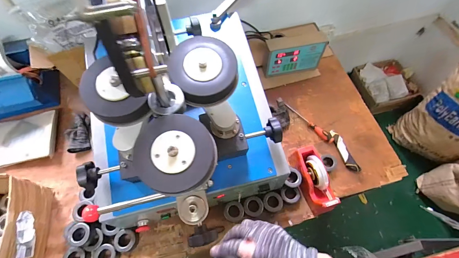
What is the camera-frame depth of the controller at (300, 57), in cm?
92.2
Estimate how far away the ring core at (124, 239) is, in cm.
68.9
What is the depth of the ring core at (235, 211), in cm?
70.2
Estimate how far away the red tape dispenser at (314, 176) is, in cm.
72.3
